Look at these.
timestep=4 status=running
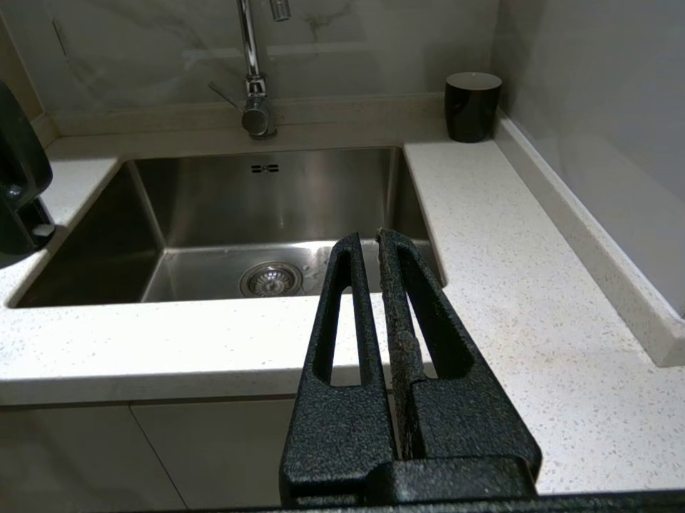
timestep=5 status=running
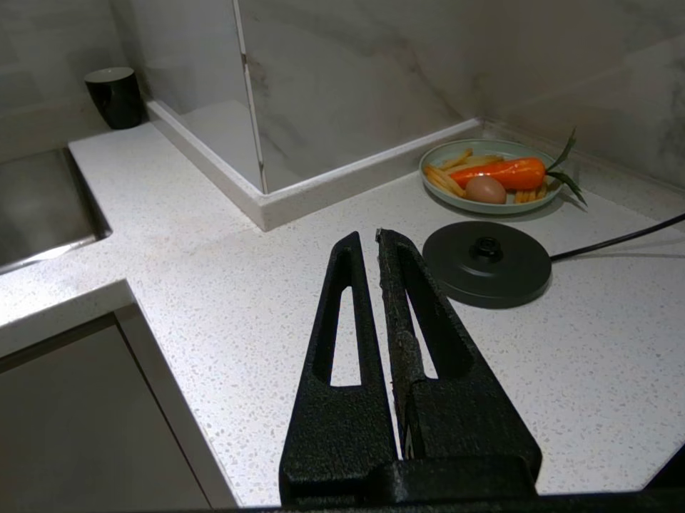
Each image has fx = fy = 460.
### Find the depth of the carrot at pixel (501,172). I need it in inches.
23.8 inches.

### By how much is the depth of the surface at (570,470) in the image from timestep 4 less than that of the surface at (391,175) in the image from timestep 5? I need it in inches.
13.2 inches.

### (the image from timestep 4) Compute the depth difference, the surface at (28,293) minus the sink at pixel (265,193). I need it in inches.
-12.0 inches.

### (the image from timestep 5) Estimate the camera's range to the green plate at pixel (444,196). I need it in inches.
23.8 inches.

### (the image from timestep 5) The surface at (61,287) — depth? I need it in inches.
20.5 inches.

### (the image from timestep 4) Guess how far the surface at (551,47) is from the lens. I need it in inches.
23.2 inches.

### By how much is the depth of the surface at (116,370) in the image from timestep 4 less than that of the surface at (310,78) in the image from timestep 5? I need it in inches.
4.4 inches.

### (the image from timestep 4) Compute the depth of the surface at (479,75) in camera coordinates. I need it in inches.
29.7 inches.

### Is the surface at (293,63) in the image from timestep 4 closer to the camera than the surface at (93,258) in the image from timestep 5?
No.

